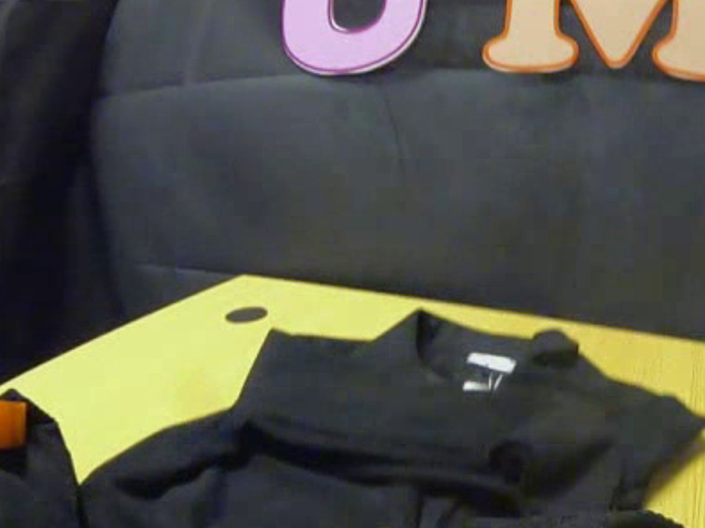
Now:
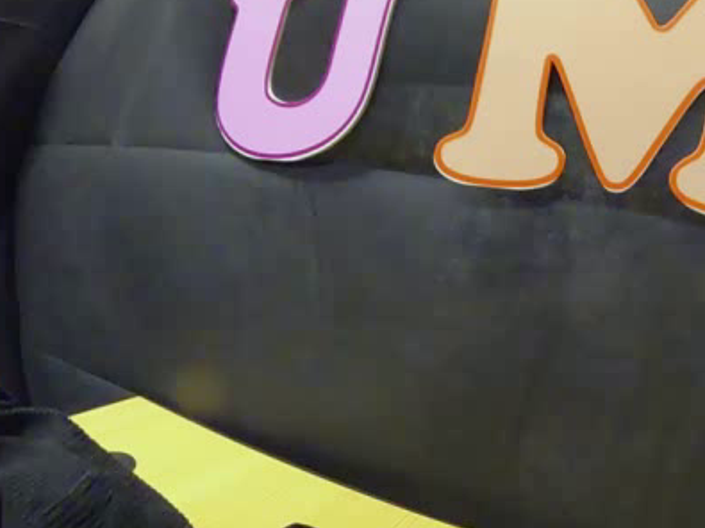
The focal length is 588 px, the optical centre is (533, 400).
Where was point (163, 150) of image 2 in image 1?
[236, 80]
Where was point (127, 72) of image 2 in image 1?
[184, 21]
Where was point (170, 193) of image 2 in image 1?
[253, 108]
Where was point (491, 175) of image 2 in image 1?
[527, 63]
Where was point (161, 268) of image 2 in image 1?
[254, 166]
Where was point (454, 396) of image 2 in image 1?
[516, 223]
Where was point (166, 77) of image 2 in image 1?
[228, 20]
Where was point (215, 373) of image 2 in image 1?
[312, 240]
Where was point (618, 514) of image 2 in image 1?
[648, 296]
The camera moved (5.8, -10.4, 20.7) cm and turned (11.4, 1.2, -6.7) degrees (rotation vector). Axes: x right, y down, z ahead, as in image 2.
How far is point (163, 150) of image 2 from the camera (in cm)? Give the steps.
Match in image 1: (236, 80)
Lens distortion: too large to triangulate
Depth by eye: about 54.6 cm
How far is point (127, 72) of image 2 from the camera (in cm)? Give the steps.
Match in image 1: (184, 21)
Lens distortion: too large to triangulate
Depth by eye: about 53.1 cm
